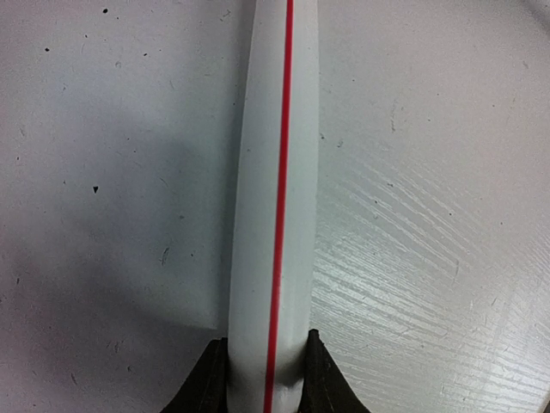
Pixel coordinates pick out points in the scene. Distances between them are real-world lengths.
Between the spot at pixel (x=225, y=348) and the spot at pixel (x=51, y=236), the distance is eight centimetres.
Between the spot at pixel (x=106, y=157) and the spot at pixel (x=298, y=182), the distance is seven centimetres.
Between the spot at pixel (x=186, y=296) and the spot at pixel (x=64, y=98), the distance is ten centimetres.
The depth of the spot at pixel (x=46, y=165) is ten centimetres.
